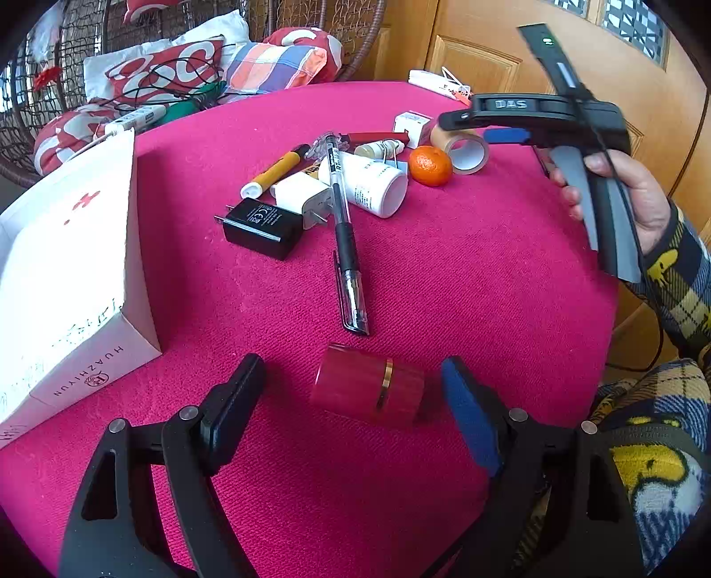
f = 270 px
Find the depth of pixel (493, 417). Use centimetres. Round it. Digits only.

7

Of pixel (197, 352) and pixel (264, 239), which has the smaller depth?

pixel (197, 352)

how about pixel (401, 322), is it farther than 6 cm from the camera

yep

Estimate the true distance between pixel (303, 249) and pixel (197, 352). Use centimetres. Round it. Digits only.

9

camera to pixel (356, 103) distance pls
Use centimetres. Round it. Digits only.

37

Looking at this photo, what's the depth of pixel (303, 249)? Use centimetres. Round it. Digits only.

17

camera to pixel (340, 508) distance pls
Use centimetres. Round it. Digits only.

9

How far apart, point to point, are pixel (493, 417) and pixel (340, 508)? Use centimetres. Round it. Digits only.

7

